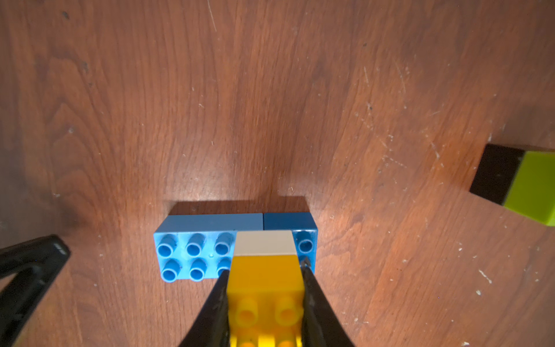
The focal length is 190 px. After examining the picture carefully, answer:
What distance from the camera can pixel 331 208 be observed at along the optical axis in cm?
12.4

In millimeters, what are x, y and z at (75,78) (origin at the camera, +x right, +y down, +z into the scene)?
(-95, -42, 94)

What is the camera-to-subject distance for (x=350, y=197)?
0.123m

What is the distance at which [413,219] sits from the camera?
13.1cm

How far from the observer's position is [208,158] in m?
0.109

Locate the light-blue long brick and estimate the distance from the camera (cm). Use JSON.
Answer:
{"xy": [192, 249], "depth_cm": 10.5}

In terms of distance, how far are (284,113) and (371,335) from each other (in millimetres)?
182

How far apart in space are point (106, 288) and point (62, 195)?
0.208 ft

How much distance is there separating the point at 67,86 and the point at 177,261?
99mm

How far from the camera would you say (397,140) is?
0.376ft

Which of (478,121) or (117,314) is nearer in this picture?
(478,121)

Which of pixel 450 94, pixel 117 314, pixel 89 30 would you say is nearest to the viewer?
pixel 89 30

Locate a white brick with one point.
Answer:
[263, 243]

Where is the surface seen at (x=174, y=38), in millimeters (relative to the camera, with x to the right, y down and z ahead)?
(-46, -59, 92)

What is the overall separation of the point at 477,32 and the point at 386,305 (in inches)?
6.83

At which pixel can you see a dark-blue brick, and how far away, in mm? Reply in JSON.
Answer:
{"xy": [288, 220], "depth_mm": 117}

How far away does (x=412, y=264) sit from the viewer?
0.466 ft

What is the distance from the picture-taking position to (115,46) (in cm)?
9.1

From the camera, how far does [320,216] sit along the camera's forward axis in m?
0.125

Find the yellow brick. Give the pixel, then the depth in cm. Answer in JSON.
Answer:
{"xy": [263, 282], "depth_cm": 7.5}

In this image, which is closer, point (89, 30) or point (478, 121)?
point (89, 30)
